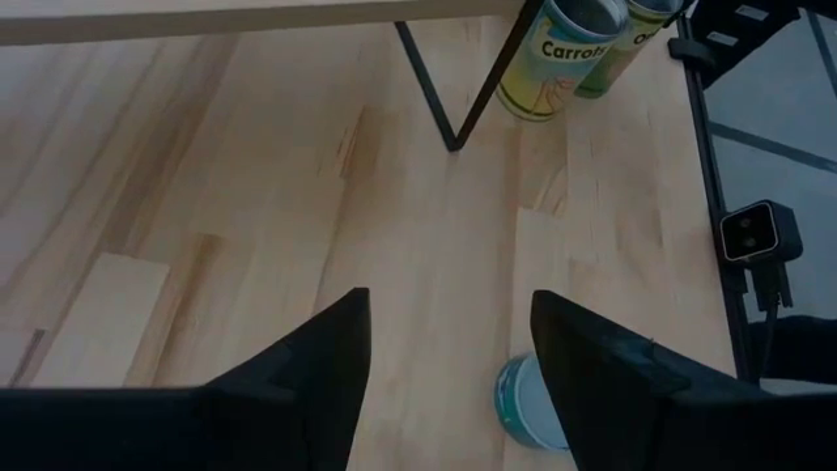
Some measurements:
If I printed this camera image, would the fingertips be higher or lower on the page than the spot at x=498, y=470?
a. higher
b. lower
a.

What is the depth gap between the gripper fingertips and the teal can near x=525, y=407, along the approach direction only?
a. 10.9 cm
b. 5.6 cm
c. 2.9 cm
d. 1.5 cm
a.

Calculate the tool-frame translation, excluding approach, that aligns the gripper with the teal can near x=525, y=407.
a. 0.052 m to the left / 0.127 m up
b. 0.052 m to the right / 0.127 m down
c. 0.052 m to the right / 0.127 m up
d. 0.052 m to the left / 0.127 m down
b.

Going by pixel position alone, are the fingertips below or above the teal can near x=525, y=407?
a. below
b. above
b.

